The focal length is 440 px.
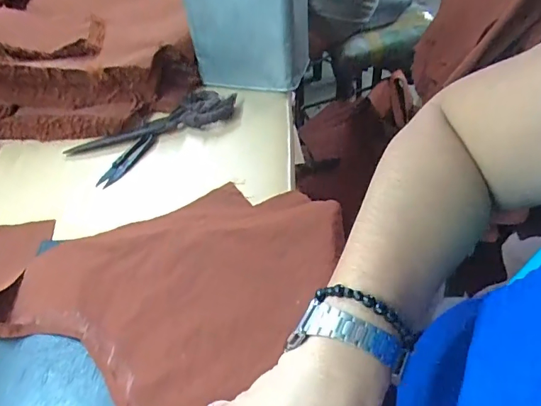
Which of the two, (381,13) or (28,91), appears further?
(381,13)

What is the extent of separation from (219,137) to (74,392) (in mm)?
349

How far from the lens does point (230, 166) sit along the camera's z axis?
0.606m

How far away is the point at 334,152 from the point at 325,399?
730mm

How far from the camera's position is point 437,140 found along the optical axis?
298mm

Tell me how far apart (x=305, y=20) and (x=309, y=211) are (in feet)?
1.102

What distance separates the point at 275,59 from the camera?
0.606 meters

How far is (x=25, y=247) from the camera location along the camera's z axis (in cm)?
46.6

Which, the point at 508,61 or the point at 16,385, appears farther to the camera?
the point at 16,385

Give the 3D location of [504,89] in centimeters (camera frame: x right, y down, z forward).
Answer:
(14.5, -7.0, 27.5)

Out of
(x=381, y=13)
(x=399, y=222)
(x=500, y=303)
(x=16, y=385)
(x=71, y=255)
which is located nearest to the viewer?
(x=500, y=303)

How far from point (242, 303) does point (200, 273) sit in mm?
51

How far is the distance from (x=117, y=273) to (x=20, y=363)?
0.103 m

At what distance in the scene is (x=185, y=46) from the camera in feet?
2.078

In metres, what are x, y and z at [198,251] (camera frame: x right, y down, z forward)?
(-0.068, 0.046, 0.419)

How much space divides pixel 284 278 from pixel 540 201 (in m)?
0.206

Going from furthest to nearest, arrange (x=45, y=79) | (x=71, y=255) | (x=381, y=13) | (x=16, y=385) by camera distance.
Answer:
(x=381, y=13) → (x=45, y=79) → (x=71, y=255) → (x=16, y=385)

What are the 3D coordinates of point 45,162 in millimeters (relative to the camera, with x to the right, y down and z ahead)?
(-291, -53, 574)

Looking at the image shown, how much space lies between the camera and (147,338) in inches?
14.33

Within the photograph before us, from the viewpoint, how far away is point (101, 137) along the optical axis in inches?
23.56

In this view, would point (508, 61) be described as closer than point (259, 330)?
Yes

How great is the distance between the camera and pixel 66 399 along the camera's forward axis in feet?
1.120

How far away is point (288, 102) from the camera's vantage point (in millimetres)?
646
